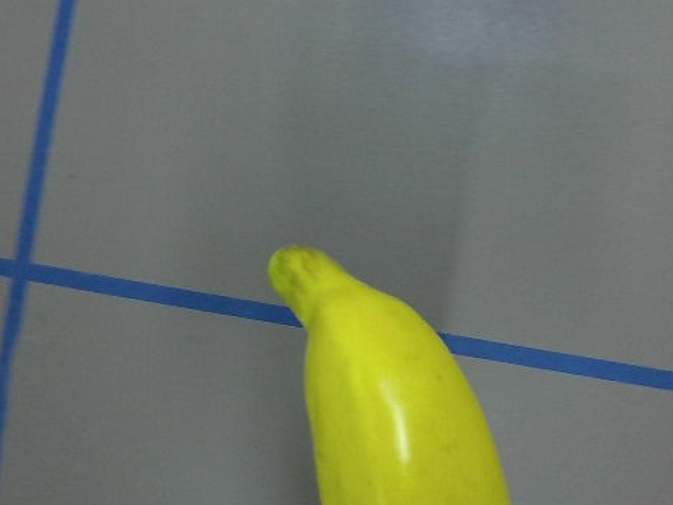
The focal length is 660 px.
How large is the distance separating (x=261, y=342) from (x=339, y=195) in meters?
0.09

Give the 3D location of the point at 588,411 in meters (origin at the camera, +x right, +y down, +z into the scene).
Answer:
(0.135, 0.085, 0.354)

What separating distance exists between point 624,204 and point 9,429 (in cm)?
36.3

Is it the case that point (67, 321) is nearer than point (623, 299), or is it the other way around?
point (623, 299)

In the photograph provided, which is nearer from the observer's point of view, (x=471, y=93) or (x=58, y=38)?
(x=471, y=93)

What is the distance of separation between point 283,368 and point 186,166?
0.12 metres

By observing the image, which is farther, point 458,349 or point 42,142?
point 42,142

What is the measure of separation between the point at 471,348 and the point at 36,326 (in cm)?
24.3

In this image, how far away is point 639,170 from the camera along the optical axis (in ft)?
1.16

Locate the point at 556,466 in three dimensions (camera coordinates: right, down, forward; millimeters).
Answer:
(118, 114, 355)

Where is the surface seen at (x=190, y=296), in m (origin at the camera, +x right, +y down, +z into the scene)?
(-0.081, 0.024, 0.376)

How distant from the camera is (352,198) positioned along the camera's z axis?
369 mm

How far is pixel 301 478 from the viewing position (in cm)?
36.8

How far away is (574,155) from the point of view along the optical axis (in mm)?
357

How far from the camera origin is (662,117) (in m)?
0.35

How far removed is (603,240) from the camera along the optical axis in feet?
1.17

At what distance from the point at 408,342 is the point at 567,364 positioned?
0.24 metres

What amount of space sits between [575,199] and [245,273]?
0.19 metres

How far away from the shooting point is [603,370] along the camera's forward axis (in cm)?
35.4

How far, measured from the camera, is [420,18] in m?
0.37

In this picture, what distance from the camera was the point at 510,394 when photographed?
35.8cm
